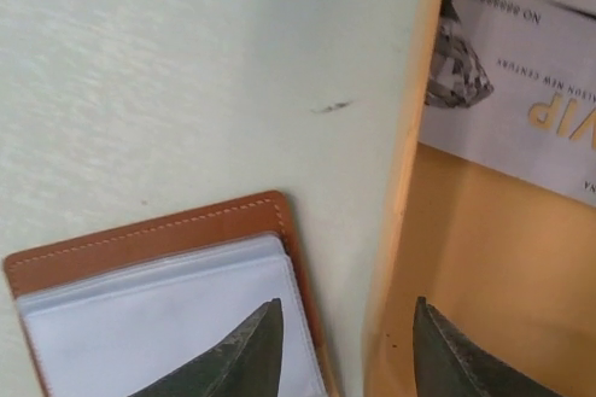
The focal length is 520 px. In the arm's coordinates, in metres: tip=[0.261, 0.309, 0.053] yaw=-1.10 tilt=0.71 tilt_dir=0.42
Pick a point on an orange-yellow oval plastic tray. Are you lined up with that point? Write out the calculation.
Orange-yellow oval plastic tray: pixel (590, 295)
Where the gripper would land if lowered vertically: (342, 280)
Gap right in the image ≈ 0.090 m
Gap up in the image ≈ -0.006 m
Image right, in the arm's axes = (cos(yaw), sin(yaw)) = (cos(-1.10), sin(-1.10)) = (0.454, -0.891)
Image up, in the arm's axes = (-sin(yaw), cos(yaw)) = (0.891, 0.454)
Move = gap right * image right + gap up * image up = 0.090 * (0.454, -0.891) + (-0.006) * (0.891, 0.454) = (0.036, -0.083) m
New position = tip + move = (0.261, 0.309) + (0.036, -0.083) = (0.297, 0.226) m
Distance to move = sqrt(0.036^2 + (-0.083)^2) = 0.090 m
Lined up (within 0.02 m)? 0.090 >= 0.02, so no
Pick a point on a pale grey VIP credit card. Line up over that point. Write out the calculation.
Pale grey VIP credit card: pixel (559, 97)
Where the gripper would land if lowered vertically: (342, 280)
Gap right in the image ≈ 0.070 m
Gap up in the image ≈ 0.063 m
Image right, in the arm's axes = (cos(yaw), sin(yaw)) = (cos(-1.10), sin(-1.10)) = (0.454, -0.891)
Image up, in the arm's axes = (-sin(yaw), cos(yaw)) = (0.891, 0.454)
Move = gap right * image right + gap up * image up = 0.070 * (0.454, -0.891) + 0.063 * (0.891, 0.454) = (0.088, -0.034) m
New position = tip + move = (0.261, 0.309) + (0.088, -0.034) = (0.349, 0.275) m
Distance to move = sqrt(0.088^2 + (-0.034)^2) = 0.094 m
Lined up to begin with (within 0.02 m)? 0.094 >= 0.02, so no
